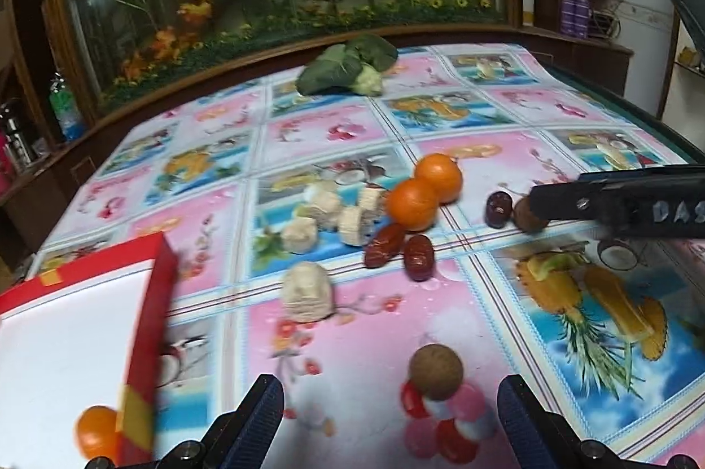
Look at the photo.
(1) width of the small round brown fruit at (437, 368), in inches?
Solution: Approximately 0.9 inches.
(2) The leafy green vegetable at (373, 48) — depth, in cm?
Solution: I'd say 38.9 centimeters.
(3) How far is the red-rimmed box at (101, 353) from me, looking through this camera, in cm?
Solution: 15.8 centimeters or so.
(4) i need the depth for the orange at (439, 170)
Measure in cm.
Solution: The depth is 20.7 centimeters.
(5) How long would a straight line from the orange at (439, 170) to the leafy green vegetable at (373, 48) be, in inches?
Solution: That's roughly 12.3 inches.
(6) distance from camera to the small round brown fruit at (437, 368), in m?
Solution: Roughly 0.131 meters from the viewpoint.
